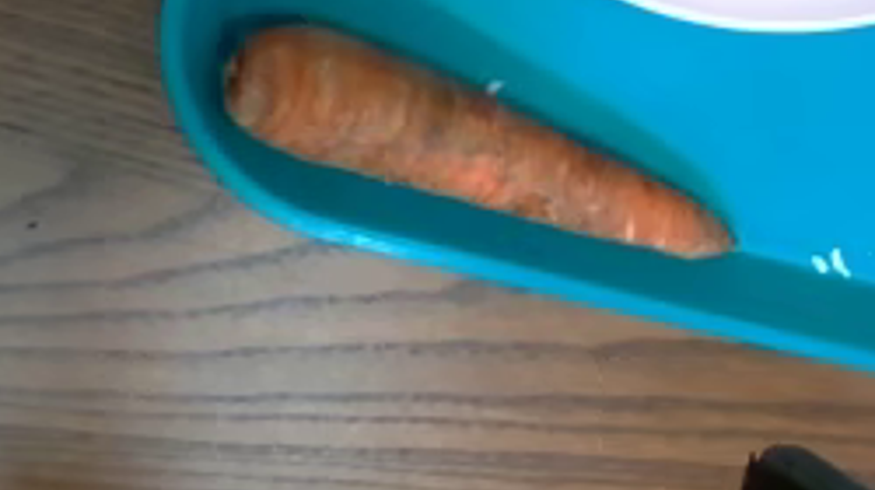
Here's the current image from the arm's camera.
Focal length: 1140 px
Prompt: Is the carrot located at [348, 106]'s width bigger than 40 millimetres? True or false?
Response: false

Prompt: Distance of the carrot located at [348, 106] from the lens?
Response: The carrot located at [348, 106] has a depth from the camera of 22.4 centimetres.

